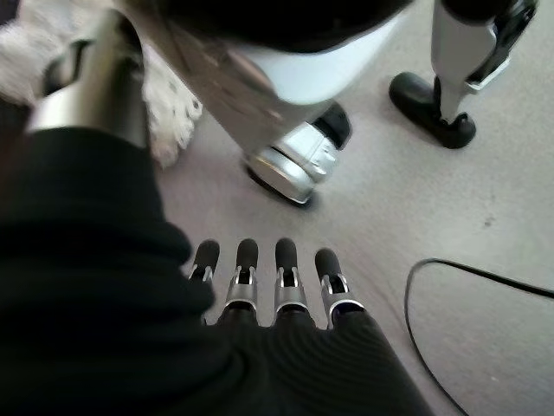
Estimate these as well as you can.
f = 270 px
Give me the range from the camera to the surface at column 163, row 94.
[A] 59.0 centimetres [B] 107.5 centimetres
A
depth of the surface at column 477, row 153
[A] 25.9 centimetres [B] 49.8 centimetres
B
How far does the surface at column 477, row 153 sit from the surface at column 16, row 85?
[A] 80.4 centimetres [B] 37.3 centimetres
A
